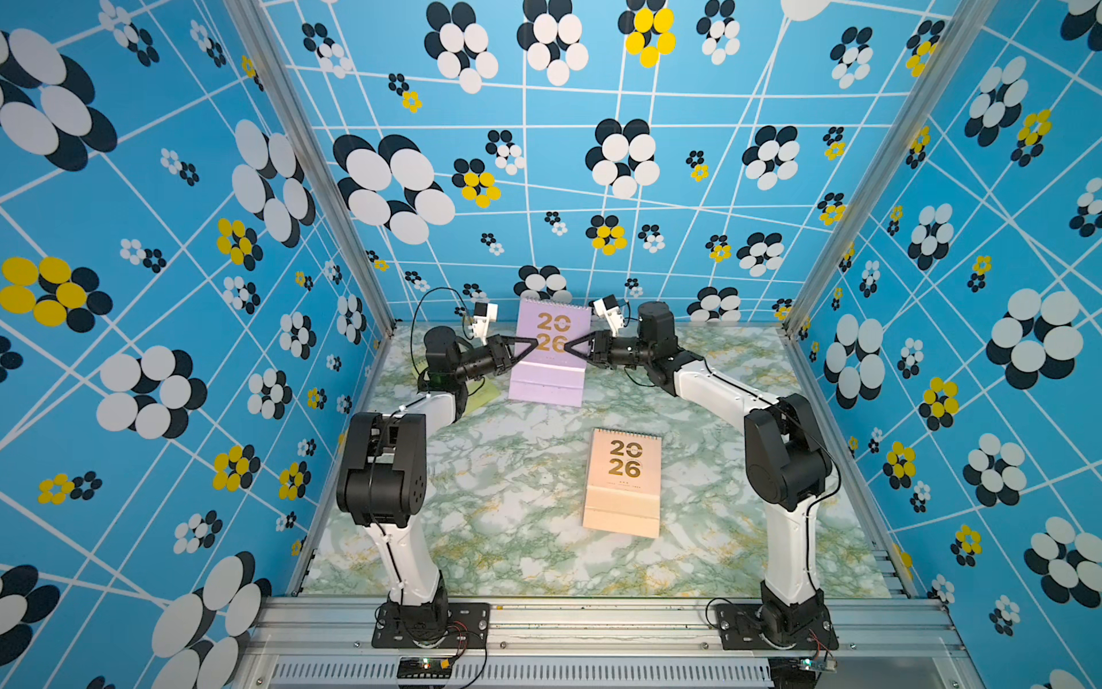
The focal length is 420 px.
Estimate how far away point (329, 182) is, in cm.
91.8
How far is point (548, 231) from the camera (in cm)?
104.7
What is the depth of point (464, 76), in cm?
78.8
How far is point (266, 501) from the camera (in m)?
0.776
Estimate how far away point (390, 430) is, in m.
0.564
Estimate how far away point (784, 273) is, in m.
1.123
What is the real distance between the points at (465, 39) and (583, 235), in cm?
45.6
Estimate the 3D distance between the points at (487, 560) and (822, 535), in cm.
67.4
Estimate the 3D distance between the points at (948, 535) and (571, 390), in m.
0.722
